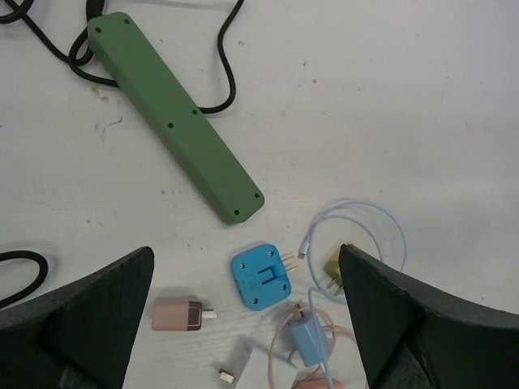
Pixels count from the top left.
- If you counted objects on each side of the photo's vertical midline, which side's count, left or right, would include the green socket strip?
- left
- A card covers exactly one half of the image, right or left. Which half must it be if the green socket strip is showing?
- right
